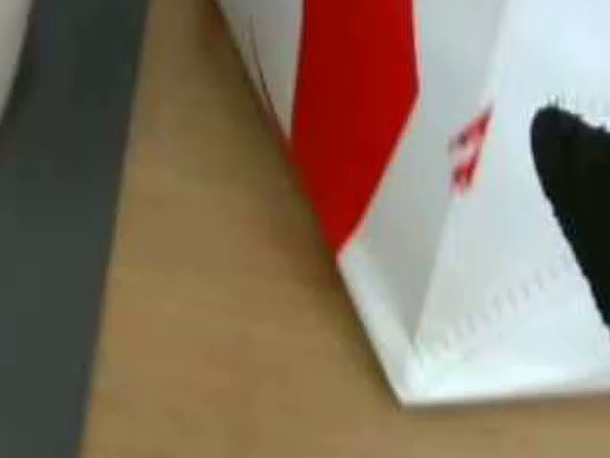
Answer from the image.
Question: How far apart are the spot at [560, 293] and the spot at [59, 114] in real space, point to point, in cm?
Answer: 21.7

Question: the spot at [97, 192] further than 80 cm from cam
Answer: no

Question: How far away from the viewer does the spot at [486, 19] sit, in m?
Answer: 0.222

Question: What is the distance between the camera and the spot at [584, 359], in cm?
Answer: 29.6

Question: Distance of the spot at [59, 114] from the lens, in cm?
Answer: 34.1

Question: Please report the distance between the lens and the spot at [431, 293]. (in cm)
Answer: 26.1

